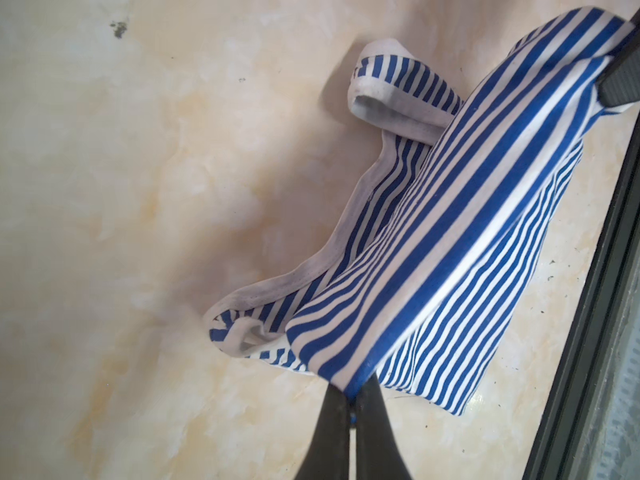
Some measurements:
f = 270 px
depth gap the spot at (532,238) vs the spot at (186,313) - 4.1 cm
less depth (the spot at (518,142) vs the spot at (287,170)) - The spot at (518,142)
the straps seen at (394,105) camera distance - 17.3 cm
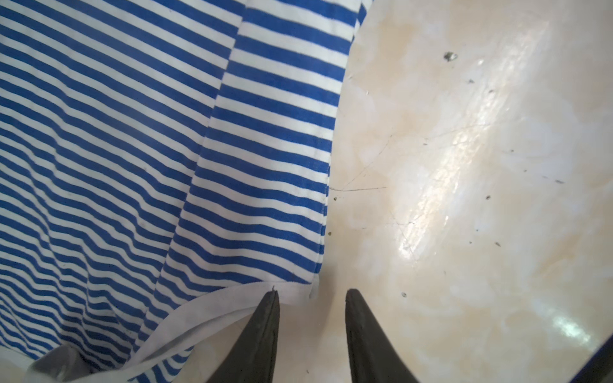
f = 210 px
depth gap the spot at (95,78) vs the spot at (563,33) - 3.8 cm
less depth (the spot at (327,58) vs the spot at (215,256)) - The spot at (327,58)
the spot at (110,33) camera distance - 11.6 cm
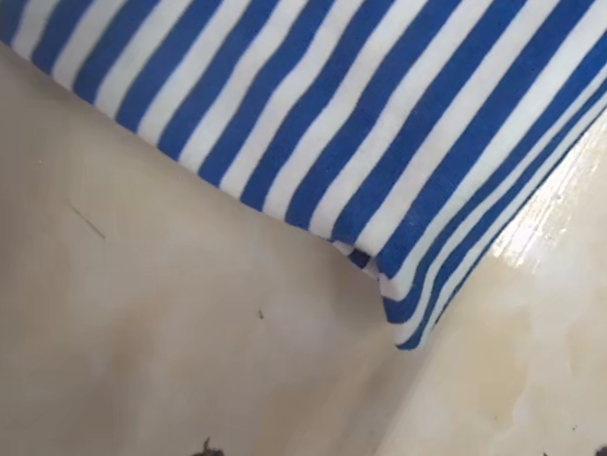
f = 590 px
depth gap the spot at (167,436) vs the spot at (511,11) - 4.7 cm
less depth (the spot at (237,72) vs the spot at (289,336)) - The spot at (237,72)
the spot at (342,71) camera distance - 12.7 cm
